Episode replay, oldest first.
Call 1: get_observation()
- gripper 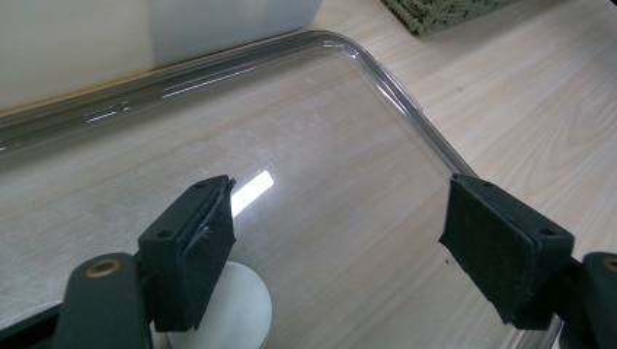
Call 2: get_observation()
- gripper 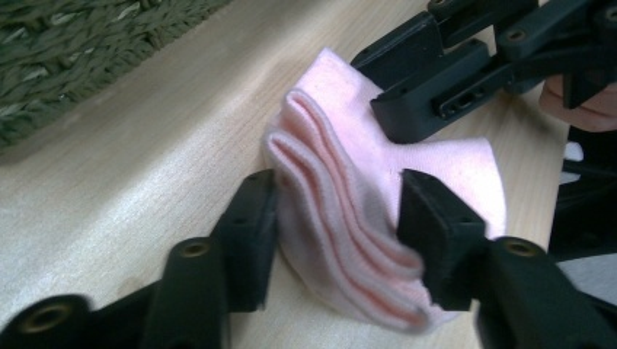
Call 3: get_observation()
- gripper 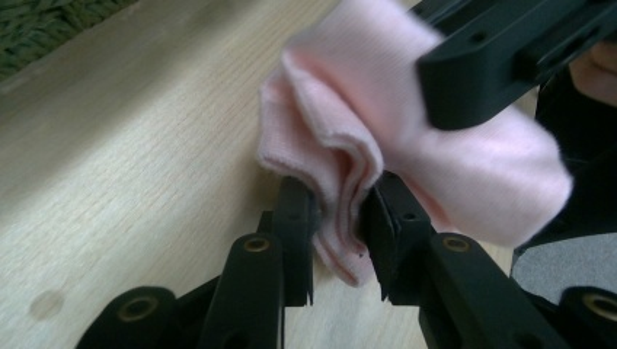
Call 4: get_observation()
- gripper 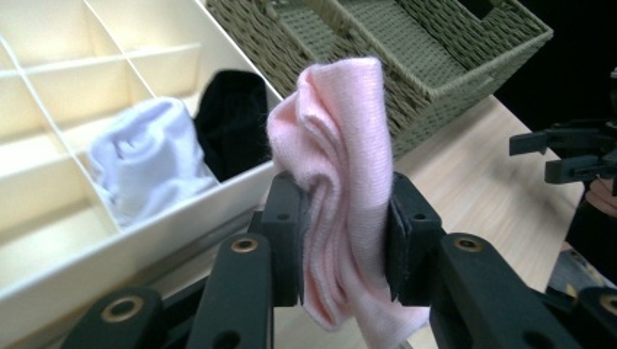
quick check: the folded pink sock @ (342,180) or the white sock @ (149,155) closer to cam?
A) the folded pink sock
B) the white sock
A
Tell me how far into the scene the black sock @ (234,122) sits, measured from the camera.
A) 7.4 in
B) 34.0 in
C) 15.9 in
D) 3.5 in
A
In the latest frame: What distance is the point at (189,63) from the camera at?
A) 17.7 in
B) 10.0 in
B
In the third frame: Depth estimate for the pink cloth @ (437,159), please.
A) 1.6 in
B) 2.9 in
B
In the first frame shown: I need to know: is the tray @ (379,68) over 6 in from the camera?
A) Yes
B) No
A
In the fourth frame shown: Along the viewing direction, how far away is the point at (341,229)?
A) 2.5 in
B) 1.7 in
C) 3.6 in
C
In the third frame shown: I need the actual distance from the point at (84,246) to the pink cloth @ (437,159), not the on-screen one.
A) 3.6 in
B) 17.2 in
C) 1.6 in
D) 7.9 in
A
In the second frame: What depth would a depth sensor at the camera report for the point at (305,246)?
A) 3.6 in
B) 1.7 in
A
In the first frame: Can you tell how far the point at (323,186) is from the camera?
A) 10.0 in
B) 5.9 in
B
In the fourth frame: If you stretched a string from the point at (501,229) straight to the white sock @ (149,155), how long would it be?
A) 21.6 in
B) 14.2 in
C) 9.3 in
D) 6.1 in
B
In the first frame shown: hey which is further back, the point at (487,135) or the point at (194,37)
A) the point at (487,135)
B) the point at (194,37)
A
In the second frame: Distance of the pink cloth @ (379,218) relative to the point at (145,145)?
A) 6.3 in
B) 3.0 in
B
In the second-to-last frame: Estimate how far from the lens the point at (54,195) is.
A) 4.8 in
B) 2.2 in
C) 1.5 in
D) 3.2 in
D
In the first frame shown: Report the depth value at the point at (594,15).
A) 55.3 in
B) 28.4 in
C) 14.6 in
C
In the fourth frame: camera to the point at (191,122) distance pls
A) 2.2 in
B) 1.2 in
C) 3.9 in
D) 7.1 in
D
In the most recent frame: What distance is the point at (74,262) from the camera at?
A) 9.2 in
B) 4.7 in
B
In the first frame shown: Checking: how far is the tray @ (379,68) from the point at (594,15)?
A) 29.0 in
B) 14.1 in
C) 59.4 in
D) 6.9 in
B
